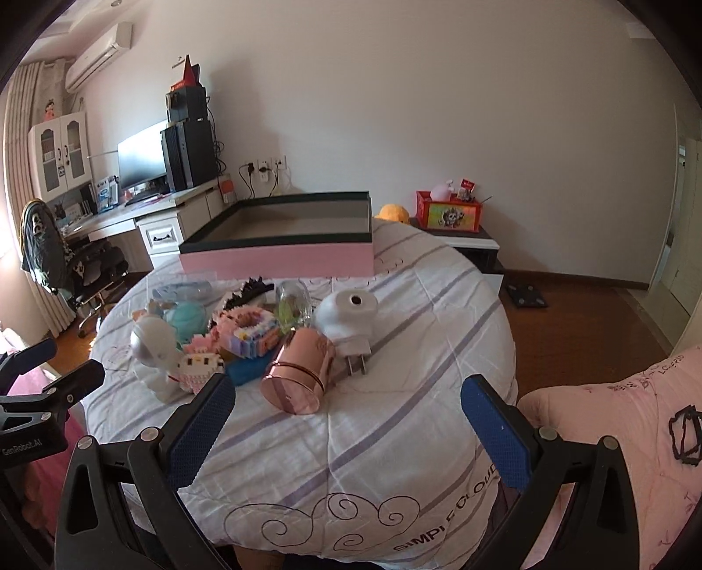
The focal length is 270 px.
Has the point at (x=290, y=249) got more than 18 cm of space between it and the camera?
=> yes
